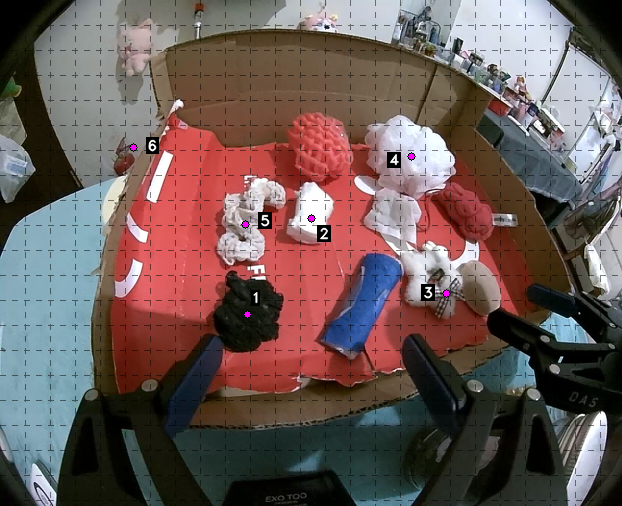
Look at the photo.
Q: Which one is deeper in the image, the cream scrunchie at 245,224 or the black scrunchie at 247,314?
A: the cream scrunchie
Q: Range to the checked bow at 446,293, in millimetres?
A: roughly 160 millimeters
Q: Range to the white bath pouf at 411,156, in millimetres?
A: roughly 188 millimeters
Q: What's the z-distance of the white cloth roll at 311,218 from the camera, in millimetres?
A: roughly 169 millimeters
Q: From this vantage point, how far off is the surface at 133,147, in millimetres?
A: roughly 856 millimeters
